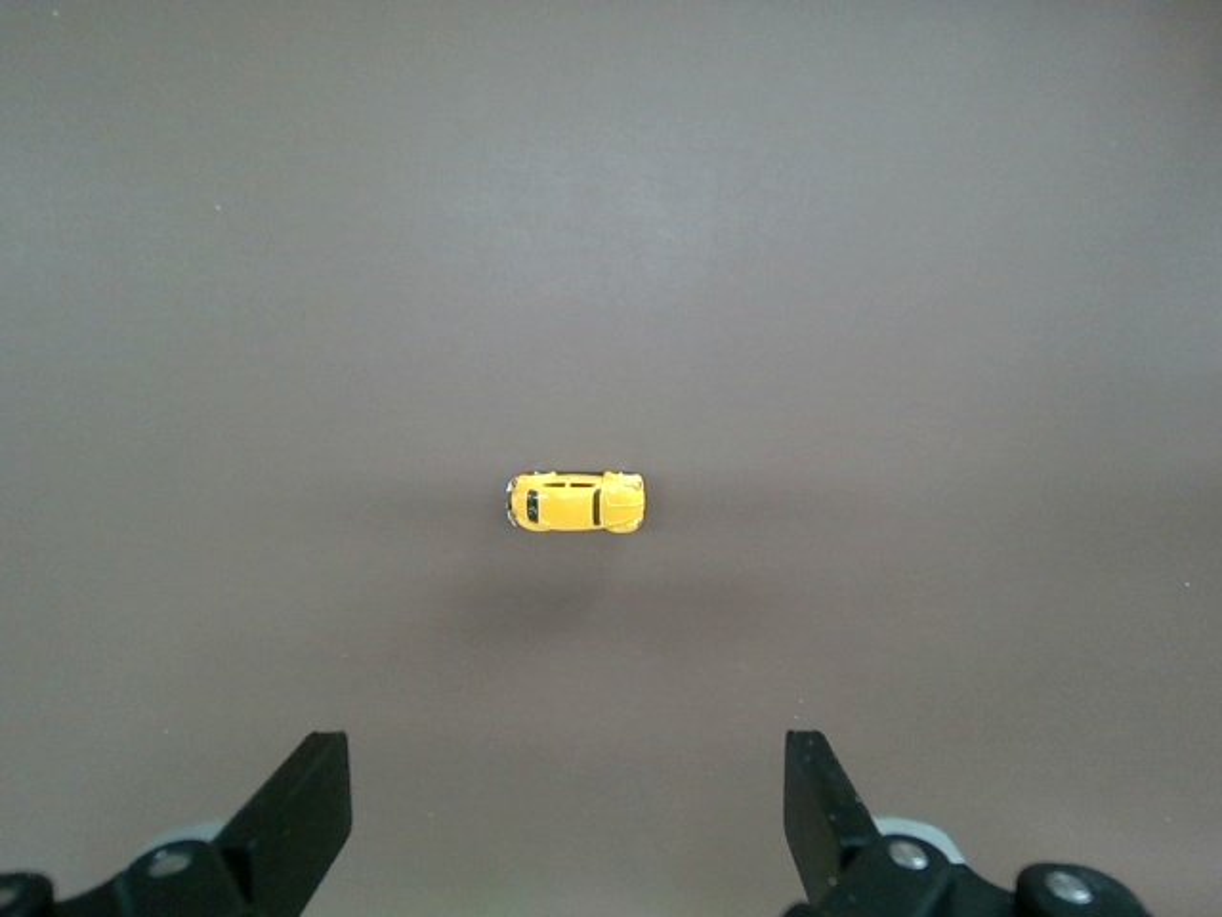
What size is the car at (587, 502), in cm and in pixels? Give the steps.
True size: about 10.8 cm
Endpoints: (508, 502), (646, 502)
Size in pixels = 646 - 508 = 138 px
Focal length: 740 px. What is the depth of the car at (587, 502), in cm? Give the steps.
Depth = focal length * true size / size in pixels = 740 * 10.8 / 138 = 57.9 cm
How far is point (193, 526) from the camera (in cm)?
60.8
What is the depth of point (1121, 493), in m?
0.608
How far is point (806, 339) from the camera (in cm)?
58.3
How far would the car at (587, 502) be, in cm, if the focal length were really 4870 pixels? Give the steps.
Depth = focal length * true size / size in pixels = 4870 * 10.8 / 138 = 381.1 cm
